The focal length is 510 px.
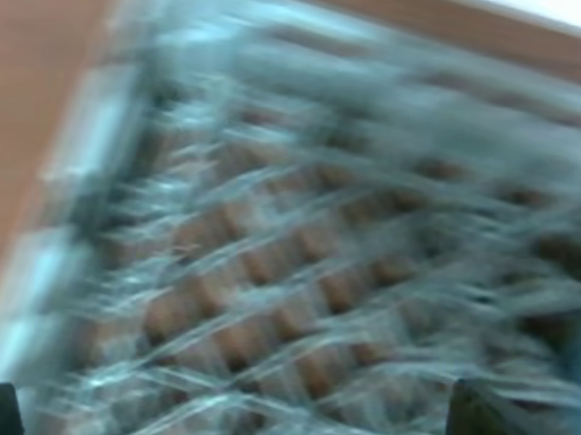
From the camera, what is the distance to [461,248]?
0.361 meters

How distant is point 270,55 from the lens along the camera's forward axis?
334 millimetres

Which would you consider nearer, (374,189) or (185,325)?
(185,325)

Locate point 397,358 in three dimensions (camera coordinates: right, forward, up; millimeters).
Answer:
(68, 336, -91)

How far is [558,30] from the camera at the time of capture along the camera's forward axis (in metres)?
0.444

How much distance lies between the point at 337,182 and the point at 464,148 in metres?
0.089

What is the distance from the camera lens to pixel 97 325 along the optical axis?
0.318 metres

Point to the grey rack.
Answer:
(332, 271)

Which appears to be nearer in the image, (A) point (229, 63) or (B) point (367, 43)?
(B) point (367, 43)

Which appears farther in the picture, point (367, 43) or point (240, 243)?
point (240, 243)

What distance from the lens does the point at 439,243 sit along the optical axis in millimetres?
361

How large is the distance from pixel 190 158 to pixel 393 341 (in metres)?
0.182

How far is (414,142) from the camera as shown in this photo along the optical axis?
1.221 feet

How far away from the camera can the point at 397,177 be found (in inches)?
14.45

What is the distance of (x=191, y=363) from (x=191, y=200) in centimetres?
10.6

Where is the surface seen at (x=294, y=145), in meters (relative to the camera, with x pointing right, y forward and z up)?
(0.002, 0.361, 0.050)

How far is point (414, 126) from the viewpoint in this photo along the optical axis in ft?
1.194

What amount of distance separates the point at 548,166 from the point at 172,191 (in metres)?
0.250
